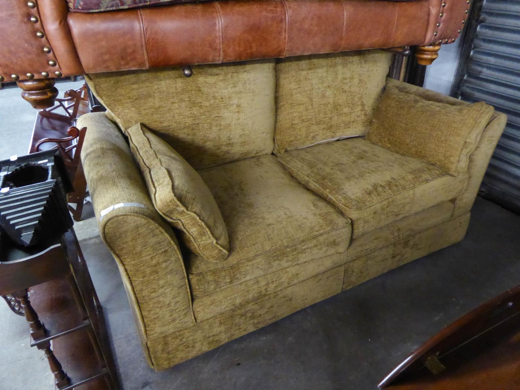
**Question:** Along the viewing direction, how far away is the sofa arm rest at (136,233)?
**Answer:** 137.2 cm

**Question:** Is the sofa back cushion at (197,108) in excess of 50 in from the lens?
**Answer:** Yes

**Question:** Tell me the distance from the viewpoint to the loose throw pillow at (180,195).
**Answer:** 141.7 cm

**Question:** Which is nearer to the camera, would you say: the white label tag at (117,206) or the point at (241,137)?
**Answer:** The white label tag at (117,206)

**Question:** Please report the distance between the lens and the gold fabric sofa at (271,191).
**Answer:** 186.6 cm

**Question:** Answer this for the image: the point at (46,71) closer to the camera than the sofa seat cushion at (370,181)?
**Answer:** Yes

